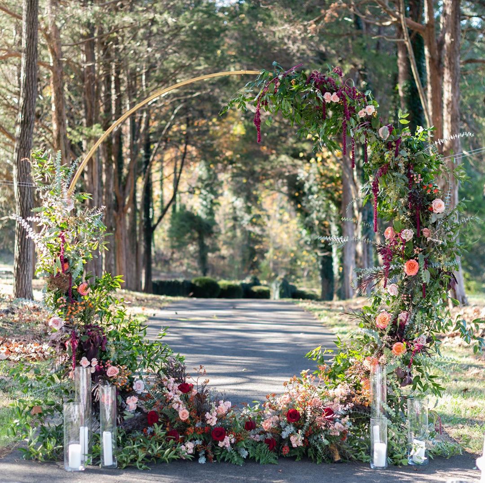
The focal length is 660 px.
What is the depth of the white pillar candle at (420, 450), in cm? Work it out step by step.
Edges: (419, 440), (419, 464)
Physical size: about 19.0 cm
Size in pixels = 464 - 440 = 24 px
Distance = focal length * physical size / size in pixels = 660 * 19.0 / 24 = 522.5 cm
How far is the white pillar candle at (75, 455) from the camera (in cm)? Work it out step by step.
Edges: (74, 443), (74, 469)
Physical size: about 19.3 cm
Size in pixels = 469 - 443 = 26 px
Distance = focal length * physical size / size in pixels = 660 * 19.3 / 26 = 489.9 cm
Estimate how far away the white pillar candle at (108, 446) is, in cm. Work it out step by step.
Edges: (106, 431), (108, 466)
Physical size: about 26.8 cm
Size in pixels = sqrt((108 - 106)^2 + (466 - 431)^2) = 35 px
Distance = focal length * physical size / size in pixels = 660 * 26.8 / 35 = 505.4 cm
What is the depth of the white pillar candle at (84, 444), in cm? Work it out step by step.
Edges: (84, 426), (84, 461)
Physical size: about 27.1 cm
Size in pixels = 461 - 426 = 35 px
Distance = focal length * physical size / size in pixels = 660 * 27.1 / 35 = 511.0 cm
